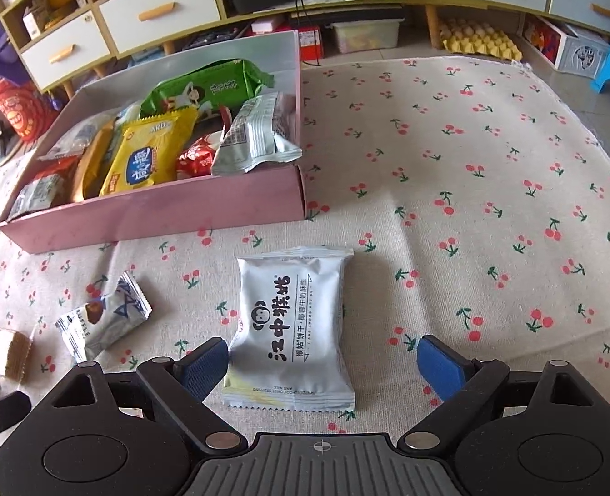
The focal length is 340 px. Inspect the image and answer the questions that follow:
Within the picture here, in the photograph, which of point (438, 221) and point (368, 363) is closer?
point (368, 363)

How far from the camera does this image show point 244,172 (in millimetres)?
166

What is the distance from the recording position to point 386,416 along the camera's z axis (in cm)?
13.5

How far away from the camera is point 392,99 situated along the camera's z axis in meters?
0.257

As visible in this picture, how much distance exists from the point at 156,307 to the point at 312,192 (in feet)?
0.388

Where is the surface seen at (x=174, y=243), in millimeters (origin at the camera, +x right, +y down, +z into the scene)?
(-83, -3, 206)

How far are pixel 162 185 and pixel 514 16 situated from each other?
143.4cm

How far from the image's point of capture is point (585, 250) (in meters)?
0.157

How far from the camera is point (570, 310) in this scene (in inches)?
5.60

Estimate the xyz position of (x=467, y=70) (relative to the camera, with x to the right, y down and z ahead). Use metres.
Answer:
(0.154, -0.174, 0.268)

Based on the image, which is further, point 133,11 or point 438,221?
point 133,11

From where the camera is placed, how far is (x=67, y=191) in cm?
21.1

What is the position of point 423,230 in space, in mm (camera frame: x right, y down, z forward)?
(67, -10, 185)

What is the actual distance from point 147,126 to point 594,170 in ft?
1.094

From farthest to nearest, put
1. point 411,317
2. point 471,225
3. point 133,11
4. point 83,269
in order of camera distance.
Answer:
point 133,11 → point 83,269 → point 471,225 → point 411,317

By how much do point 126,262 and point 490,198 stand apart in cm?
23.8

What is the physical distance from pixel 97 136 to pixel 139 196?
112mm

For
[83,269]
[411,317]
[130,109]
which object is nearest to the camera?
[411,317]

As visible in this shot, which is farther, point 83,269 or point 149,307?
point 83,269

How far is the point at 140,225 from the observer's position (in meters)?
0.199

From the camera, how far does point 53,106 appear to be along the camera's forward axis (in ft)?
3.398

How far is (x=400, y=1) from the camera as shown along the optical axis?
2.417 feet

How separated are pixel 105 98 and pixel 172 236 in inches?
8.96
